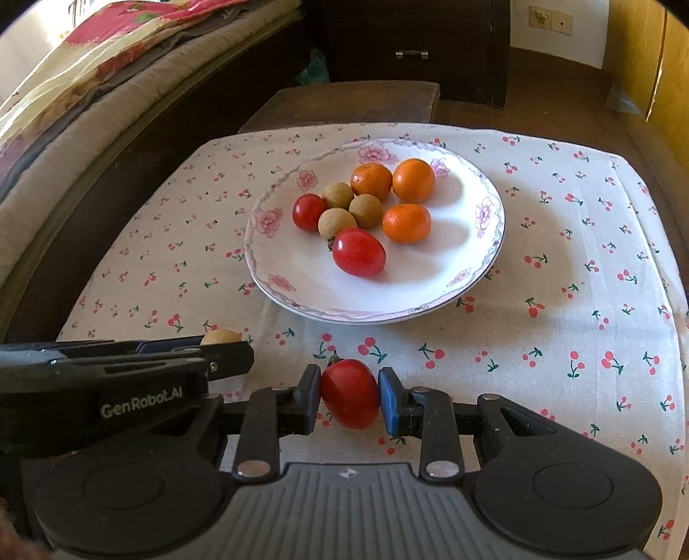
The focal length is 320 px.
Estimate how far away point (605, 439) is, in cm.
13.1
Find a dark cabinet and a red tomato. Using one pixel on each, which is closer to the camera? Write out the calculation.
Dark cabinet: pixel (413, 47), depth ≈ 65.2 cm
Red tomato: pixel (351, 393), depth ≈ 12.6 cm
Depths: 12.6 < 65.2
Closer: red tomato
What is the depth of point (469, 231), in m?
0.210
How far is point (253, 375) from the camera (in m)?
0.200
